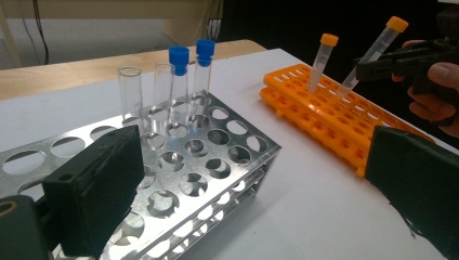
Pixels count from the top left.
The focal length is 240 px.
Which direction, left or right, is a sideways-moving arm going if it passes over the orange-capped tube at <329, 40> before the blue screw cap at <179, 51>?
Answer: left
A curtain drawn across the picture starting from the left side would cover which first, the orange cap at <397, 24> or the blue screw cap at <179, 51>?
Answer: the blue screw cap
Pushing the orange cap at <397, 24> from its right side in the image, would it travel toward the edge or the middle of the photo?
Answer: the middle
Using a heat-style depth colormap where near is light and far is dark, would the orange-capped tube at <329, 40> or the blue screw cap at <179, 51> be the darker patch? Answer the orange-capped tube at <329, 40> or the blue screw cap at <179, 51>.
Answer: the orange-capped tube
